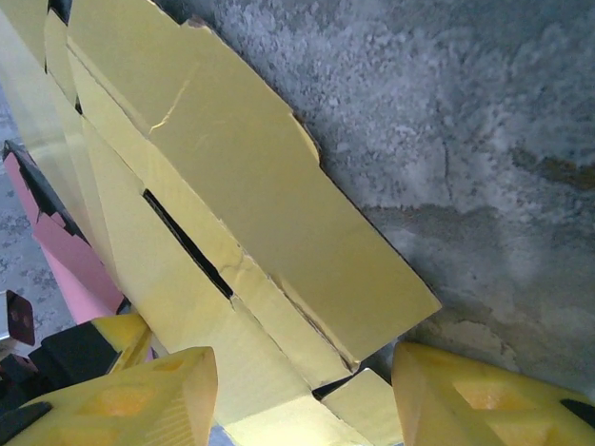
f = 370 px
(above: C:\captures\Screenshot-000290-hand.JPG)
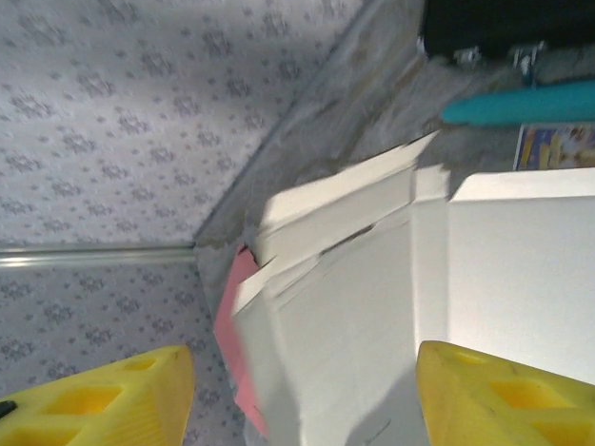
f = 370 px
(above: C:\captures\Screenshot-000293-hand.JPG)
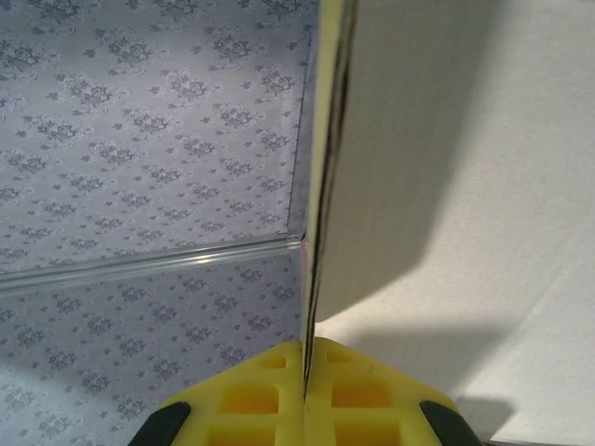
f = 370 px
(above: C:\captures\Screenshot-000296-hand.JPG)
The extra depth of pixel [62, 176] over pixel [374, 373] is 54.0 cm.
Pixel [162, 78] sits 51.1 cm from the camera.
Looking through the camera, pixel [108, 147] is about 58.7 cm away.
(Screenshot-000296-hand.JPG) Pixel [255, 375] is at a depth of 7.4 cm.
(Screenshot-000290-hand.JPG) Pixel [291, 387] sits 13.3 cm from the camera.
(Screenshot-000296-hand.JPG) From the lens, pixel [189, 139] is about 60.7 cm away.
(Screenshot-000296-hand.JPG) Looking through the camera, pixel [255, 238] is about 88.4 cm away.
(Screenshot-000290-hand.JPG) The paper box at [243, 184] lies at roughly 9.2 cm from the camera.
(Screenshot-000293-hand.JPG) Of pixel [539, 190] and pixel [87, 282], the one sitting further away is pixel [87, 282].
